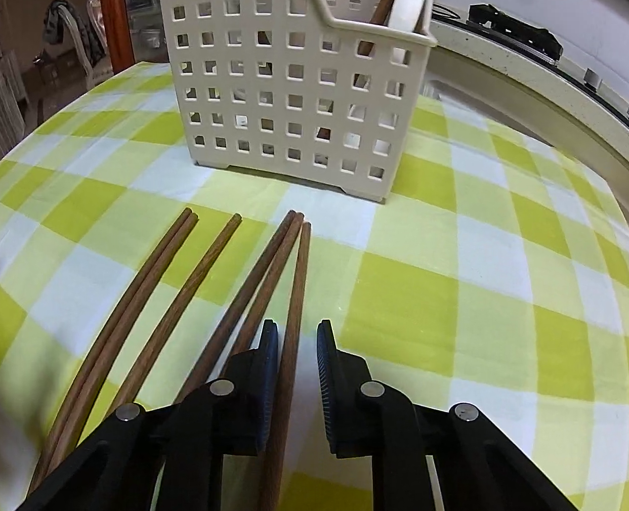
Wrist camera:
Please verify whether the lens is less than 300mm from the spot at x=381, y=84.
Yes.

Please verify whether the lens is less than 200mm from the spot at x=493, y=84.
No.

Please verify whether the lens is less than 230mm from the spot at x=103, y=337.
Yes.

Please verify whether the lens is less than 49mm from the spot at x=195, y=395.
No.

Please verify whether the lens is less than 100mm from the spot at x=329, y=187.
No.

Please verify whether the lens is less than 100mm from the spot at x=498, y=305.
No.

